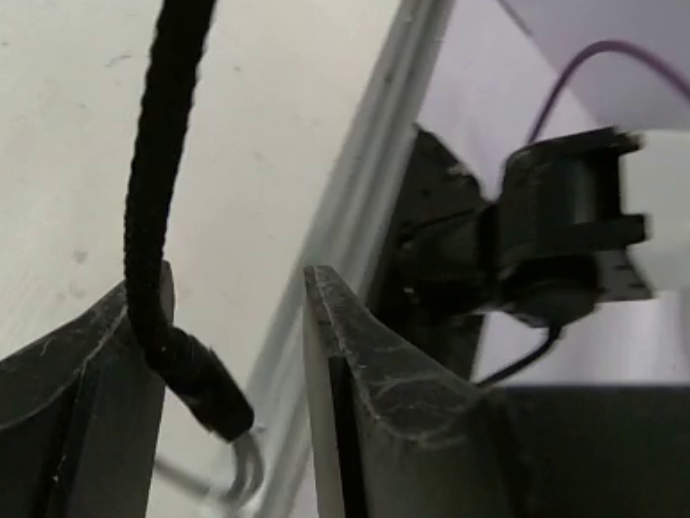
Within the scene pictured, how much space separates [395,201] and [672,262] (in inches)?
6.88

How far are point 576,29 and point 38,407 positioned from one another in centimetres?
63.9

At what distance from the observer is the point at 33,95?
297 mm

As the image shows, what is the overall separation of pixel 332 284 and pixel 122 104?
239mm

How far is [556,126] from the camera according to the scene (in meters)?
0.65

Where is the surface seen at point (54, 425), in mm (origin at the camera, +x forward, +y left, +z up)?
(72, 30, -18)

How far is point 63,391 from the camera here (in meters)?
0.08

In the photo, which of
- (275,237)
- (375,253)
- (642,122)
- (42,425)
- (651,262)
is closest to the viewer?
(42,425)

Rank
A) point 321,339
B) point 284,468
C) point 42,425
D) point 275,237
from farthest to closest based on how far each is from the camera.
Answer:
point 275,237 → point 284,468 → point 321,339 → point 42,425

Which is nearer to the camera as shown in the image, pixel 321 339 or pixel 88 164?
pixel 321 339

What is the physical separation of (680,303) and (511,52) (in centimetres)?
32.2

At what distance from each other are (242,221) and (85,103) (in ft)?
0.34

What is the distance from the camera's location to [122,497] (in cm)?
10.5

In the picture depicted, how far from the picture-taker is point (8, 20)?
0.965 feet

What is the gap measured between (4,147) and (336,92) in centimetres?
22.2

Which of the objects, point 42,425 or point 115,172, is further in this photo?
point 115,172

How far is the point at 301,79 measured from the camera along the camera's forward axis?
0.42 meters

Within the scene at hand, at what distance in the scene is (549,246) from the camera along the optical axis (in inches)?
13.53

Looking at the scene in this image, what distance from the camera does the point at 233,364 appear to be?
1.145 feet

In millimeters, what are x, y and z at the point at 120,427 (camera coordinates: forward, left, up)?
(102, 33, -25)

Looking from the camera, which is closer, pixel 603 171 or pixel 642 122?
pixel 603 171

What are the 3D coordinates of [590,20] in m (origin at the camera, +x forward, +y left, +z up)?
(0.615, -0.210, 0.205)

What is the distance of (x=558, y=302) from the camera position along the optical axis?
35.8cm
